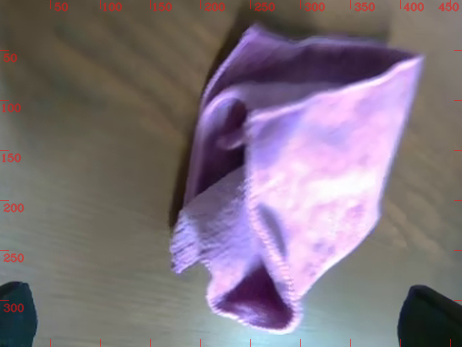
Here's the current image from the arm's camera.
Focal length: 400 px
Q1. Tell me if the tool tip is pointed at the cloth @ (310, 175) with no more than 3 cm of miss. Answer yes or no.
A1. no

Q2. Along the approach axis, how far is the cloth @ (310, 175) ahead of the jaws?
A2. around 11.0 cm

